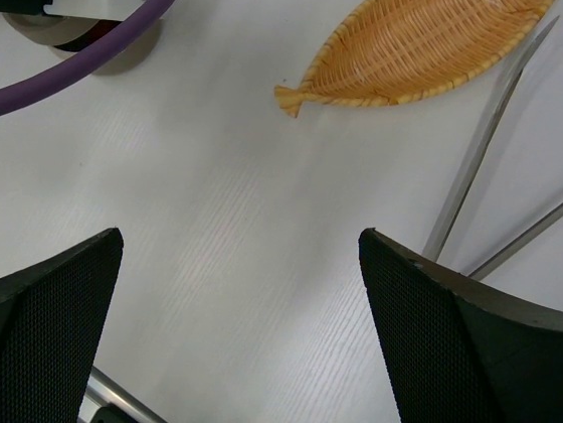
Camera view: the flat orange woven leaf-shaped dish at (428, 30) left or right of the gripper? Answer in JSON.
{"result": "right"}
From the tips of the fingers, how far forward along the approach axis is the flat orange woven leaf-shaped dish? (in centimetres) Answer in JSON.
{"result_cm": 24.4}
